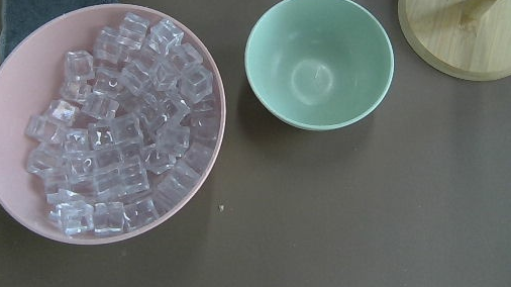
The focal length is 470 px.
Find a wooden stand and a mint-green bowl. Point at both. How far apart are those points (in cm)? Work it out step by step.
Wooden stand: at (471, 6), depth ≈ 46.6 cm
Mint-green bowl: at (318, 52), depth ≈ 47.1 cm
Difference in the image plane ≈ 15.8 cm
Depth difference = 47.1 − 46.6 = 0.5 cm
Straight-line distance = √(difference in the image plane² + depth difference²) = √(15.8² + 0.5²) = 15.8 cm
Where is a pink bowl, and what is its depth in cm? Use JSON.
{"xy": [24, 86], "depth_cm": 41.2}
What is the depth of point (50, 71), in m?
0.429
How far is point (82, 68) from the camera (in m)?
0.428
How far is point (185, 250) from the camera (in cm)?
42.9
